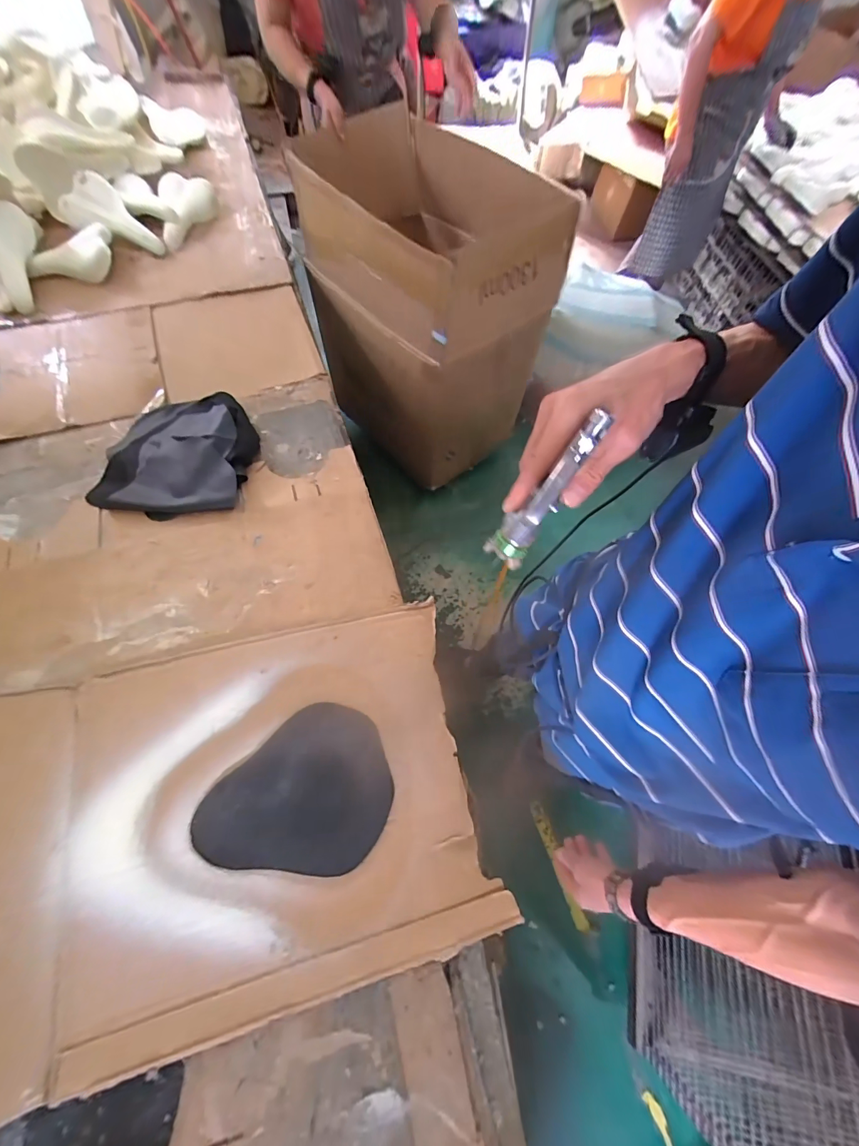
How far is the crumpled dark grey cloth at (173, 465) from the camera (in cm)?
78.2
